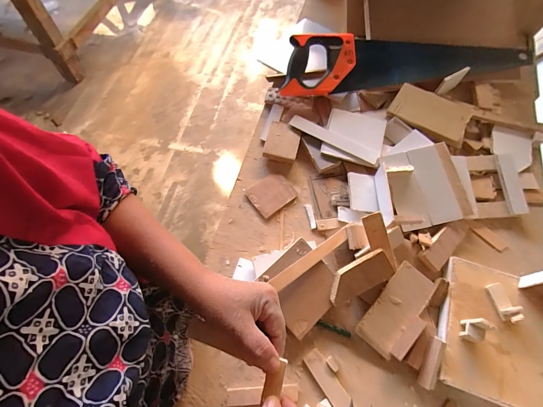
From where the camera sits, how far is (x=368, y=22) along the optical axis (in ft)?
2.02

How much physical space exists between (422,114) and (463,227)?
213mm

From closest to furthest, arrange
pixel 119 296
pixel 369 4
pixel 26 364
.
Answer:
pixel 26 364
pixel 119 296
pixel 369 4

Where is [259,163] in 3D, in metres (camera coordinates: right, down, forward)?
(-0.022, -0.075, 0.554)

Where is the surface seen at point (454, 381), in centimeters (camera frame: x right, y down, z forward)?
(23.7, 23.0, 39.7)

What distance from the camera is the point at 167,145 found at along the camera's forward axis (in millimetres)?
1584

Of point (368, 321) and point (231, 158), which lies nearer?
point (368, 321)

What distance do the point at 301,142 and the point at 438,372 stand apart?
0.40 metres

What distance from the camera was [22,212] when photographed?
217 mm

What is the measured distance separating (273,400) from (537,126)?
667 millimetres

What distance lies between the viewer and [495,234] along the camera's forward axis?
1.641 feet

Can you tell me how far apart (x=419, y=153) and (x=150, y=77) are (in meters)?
1.75

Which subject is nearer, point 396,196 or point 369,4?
point 396,196

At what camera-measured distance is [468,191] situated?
501 mm

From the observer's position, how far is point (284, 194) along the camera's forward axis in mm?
518

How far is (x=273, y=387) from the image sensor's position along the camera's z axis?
31.0 centimetres

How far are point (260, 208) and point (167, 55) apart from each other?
178.2cm

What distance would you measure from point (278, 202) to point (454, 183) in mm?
290

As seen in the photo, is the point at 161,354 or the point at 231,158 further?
the point at 231,158

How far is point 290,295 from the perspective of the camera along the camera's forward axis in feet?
1.41

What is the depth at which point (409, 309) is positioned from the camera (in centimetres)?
43.4

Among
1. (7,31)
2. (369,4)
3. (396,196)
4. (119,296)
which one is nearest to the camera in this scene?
(119,296)

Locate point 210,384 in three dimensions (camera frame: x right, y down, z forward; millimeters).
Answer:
(-82, 244, 413)
